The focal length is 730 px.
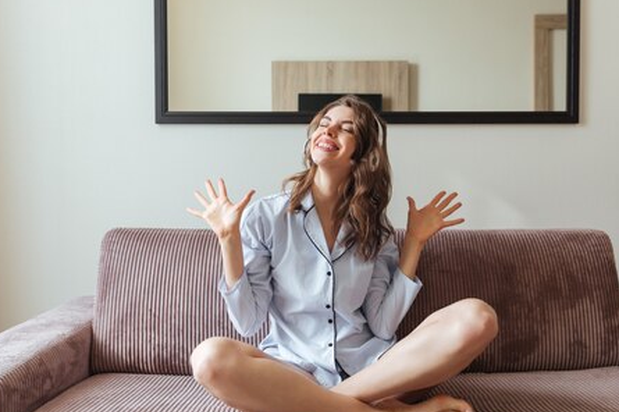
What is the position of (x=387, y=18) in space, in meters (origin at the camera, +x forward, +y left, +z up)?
(2.52, -0.27, 0.65)

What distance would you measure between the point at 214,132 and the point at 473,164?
919mm

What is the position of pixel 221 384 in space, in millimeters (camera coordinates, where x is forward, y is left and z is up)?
(1475, 177, -362)

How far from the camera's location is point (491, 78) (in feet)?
8.28

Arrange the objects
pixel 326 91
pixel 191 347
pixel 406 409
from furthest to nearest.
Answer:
pixel 326 91
pixel 191 347
pixel 406 409

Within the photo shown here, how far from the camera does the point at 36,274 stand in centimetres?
259

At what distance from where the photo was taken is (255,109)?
99.7 inches

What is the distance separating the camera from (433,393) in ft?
5.61

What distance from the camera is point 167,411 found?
5.32 ft

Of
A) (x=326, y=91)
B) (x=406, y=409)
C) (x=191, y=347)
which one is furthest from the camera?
(x=326, y=91)

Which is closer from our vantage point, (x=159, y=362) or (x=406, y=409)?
(x=406, y=409)

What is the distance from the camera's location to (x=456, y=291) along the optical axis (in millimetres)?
1993

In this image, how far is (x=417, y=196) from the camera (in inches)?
101

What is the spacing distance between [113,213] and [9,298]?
0.48 meters

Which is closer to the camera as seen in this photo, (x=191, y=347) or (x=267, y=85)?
(x=191, y=347)

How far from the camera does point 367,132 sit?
6.06ft

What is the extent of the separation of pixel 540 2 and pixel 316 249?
133cm

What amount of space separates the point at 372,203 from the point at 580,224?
1091 mm

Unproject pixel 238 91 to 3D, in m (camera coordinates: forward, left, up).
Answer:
(2.52, 0.25, 0.40)

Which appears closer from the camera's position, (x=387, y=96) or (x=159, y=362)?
(x=159, y=362)

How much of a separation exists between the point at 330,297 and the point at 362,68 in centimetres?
101

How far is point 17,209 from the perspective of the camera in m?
2.57

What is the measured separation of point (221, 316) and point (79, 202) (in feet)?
2.89
